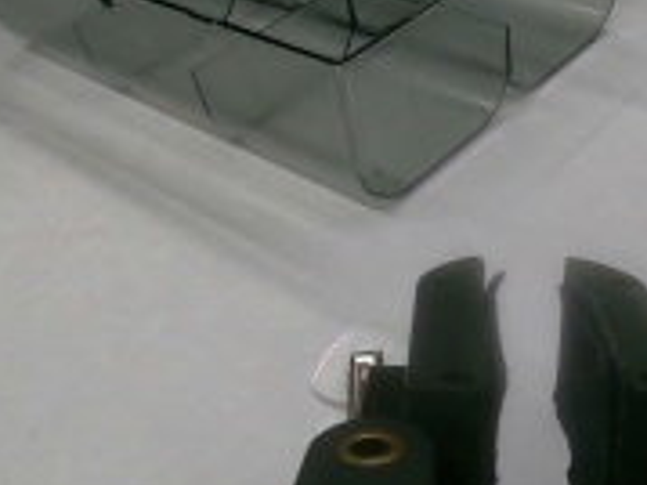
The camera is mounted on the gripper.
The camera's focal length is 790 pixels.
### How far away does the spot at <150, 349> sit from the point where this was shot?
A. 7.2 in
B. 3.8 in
A. 7.2 in

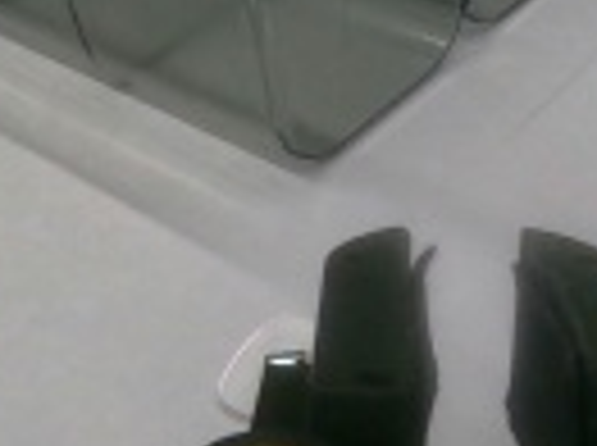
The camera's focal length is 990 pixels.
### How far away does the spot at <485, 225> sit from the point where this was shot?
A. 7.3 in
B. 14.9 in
A. 7.3 in

